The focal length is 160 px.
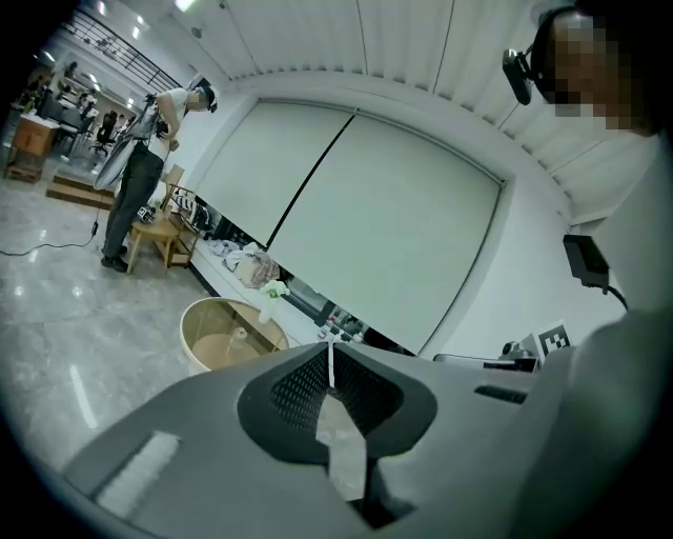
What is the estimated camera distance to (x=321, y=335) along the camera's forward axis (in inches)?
48.75

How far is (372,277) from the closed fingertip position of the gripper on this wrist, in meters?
1.296

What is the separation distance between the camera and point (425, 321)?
1.267 metres

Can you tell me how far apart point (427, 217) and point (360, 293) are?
92.2 cm

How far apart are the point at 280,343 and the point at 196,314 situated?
0.552 metres

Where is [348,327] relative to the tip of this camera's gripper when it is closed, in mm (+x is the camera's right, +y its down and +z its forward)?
(129, 559, 1445)

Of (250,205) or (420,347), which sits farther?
(250,205)

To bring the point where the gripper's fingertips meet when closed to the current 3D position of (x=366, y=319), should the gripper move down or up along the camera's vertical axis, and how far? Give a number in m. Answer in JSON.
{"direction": "down", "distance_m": 0.408}

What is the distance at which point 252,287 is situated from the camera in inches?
54.77

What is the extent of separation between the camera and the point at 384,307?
133.8 centimetres

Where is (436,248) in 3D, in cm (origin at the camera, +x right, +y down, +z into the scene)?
(90.3, -16.8, 126.5)

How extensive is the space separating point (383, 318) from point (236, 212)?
6.528 ft

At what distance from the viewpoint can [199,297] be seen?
1339 millimetres

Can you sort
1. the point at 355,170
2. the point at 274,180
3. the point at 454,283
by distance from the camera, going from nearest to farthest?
the point at 454,283 < the point at 355,170 < the point at 274,180

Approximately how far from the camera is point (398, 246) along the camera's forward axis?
1.331 metres

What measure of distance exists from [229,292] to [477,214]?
8.406 feet

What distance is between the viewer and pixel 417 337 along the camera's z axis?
50.15 inches

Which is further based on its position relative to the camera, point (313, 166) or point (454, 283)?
point (313, 166)

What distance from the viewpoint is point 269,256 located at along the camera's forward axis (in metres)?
1.562

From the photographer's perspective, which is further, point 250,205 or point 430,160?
point 250,205

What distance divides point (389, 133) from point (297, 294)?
6.756 feet

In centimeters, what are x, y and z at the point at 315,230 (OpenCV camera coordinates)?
(-18.1, -35.9, 147.4)

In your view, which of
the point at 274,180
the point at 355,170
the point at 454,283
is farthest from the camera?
the point at 274,180

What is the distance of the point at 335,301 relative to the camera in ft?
4.652

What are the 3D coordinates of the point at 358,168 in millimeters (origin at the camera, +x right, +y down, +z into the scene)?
(226, -975, 1410)

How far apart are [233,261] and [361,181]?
1444 mm

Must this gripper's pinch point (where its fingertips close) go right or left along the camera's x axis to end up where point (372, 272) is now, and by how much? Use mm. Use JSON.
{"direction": "right", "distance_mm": 321}
